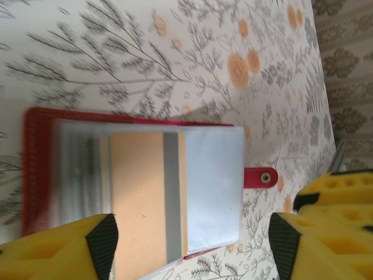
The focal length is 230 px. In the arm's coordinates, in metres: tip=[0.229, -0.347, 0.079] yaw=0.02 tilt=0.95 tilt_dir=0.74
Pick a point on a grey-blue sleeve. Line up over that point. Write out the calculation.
Grey-blue sleeve: at (212, 181)
Spot straight below the gripper: (127, 208)
Error right in the picture ~ 0.065 m
Error up in the picture ~ 0.012 m
Picture right, in the arm's axes = (cos(yaw), sin(yaw)) = (cos(0.02), sin(0.02)) = (1.000, 0.020)
Picture up, in the arm's axes = (-sin(yaw), cos(yaw)) = (-0.020, 1.000)
Move = error right * picture right + error up * picture up = 0.065 * (1.000, 0.020) + 0.012 * (-0.020, 1.000) = (0.065, 0.013) m
Goal = tip + move = (0.229, -0.347) + (0.065, 0.013) = (0.294, -0.334) m
Distance to move = sqrt(0.065**2 + 0.013**2) = 0.066 m
Already lined up (within 0.02 m)? 0.066 >= 0.02, so no
